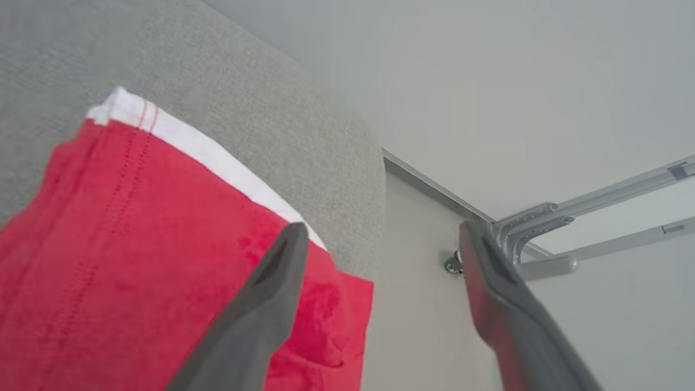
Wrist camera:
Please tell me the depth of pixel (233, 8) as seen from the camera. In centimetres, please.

about 58.6 centimetres

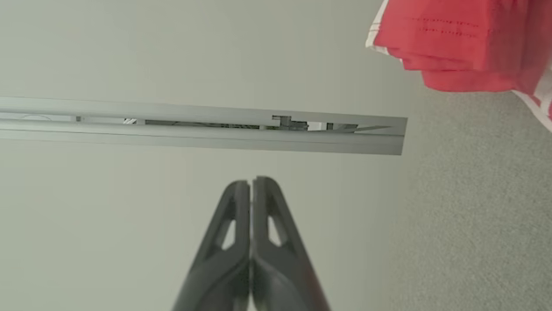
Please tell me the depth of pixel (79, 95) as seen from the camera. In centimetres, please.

about 75.9 centimetres

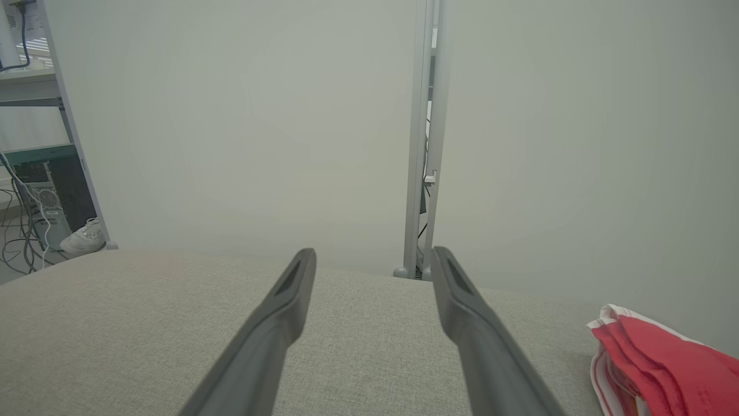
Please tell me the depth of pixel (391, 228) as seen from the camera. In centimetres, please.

about 74.1 centimetres

